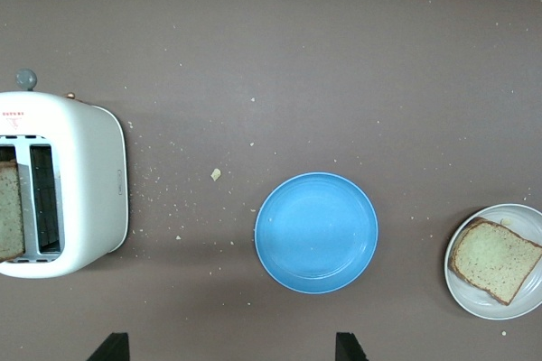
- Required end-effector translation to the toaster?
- 209 millimeters to the left / 116 millimeters up / 247 millimeters forward.
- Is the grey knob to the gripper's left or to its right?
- Left.
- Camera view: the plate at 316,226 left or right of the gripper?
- Right.
